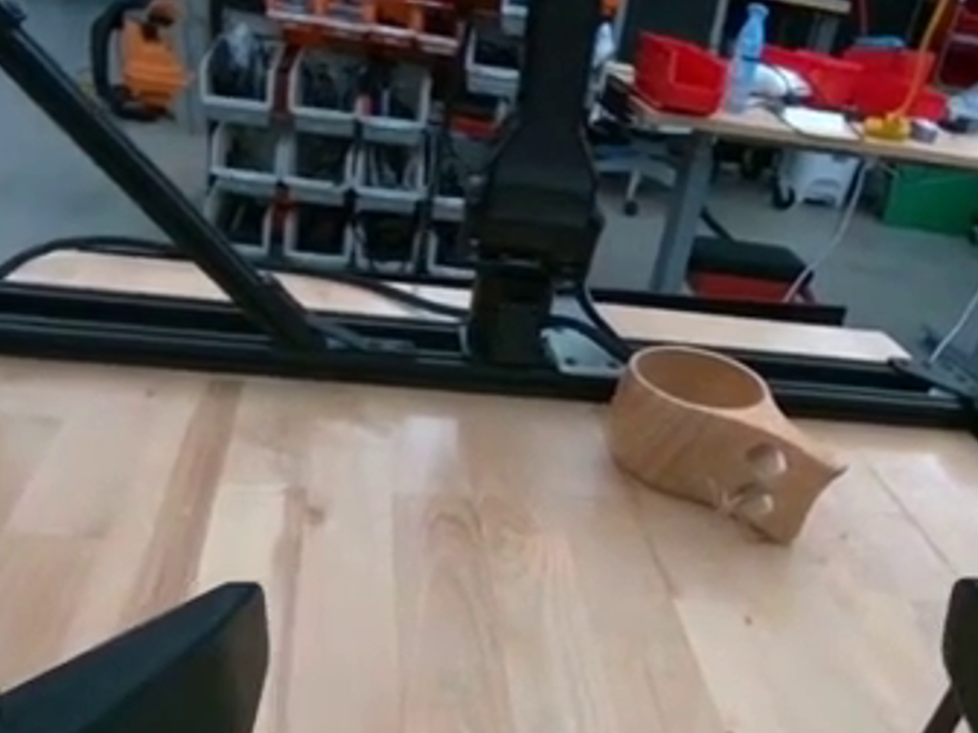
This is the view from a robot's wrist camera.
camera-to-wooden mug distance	538 mm
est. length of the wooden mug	130 mm
